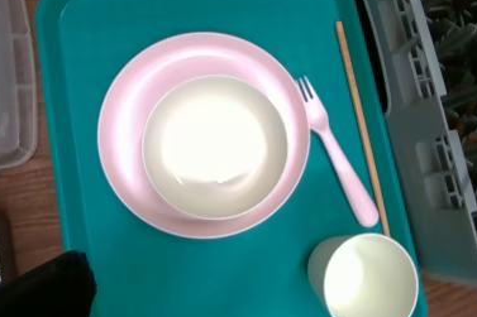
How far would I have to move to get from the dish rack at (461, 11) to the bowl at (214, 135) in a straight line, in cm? About 29.9 cm
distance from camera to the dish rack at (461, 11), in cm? About 45.0 cm
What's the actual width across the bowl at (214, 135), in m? About 0.126 m
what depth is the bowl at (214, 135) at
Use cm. About 37.9 cm
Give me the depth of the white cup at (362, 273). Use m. About 0.369 m
